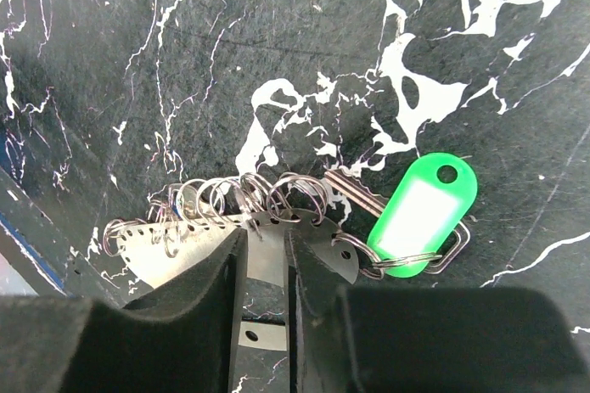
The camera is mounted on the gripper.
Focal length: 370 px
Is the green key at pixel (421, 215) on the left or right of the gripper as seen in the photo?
right

